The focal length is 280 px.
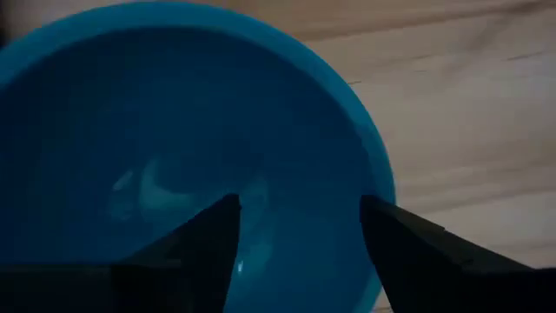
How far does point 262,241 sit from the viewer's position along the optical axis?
155 millimetres

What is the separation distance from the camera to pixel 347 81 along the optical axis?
0.152 metres

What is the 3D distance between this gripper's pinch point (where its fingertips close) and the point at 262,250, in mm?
59

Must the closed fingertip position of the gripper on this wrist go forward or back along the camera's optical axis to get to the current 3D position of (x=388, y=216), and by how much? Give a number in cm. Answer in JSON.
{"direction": "back", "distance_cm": 2.4}

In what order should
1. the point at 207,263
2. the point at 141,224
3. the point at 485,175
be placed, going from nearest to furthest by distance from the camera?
the point at 207,263 < the point at 141,224 < the point at 485,175

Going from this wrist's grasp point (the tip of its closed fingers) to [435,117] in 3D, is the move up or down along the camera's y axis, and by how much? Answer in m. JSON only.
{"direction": "up", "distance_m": 0.043}

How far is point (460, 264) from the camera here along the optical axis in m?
0.058

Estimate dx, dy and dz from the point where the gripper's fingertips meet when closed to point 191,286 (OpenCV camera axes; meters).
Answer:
(-0.029, 0.008, -0.051)

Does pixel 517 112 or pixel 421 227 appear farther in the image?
pixel 517 112

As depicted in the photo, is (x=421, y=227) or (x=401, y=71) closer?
(x=421, y=227)

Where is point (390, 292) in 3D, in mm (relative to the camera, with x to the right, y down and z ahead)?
(34, 41, 86)

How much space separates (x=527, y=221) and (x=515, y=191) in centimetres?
2.2

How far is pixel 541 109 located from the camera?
0.548 feet

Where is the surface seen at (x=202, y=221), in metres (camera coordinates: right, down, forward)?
(-0.022, 0.017, 0.079)

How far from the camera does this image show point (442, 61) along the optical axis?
0.157 metres

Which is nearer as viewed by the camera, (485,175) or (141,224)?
(141,224)

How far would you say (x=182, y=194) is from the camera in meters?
0.148

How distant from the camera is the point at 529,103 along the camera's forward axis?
165mm

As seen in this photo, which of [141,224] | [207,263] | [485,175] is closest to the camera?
[207,263]

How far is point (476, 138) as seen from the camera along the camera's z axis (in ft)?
0.540

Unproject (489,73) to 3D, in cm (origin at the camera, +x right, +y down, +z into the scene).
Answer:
(12.1, -5.0, 16.1)

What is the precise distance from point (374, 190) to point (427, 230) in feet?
0.126

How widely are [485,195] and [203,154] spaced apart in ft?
0.552

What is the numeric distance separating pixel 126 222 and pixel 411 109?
166 millimetres

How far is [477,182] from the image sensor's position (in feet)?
0.552

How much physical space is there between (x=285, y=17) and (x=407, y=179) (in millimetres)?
112

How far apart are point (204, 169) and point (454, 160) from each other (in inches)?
5.67
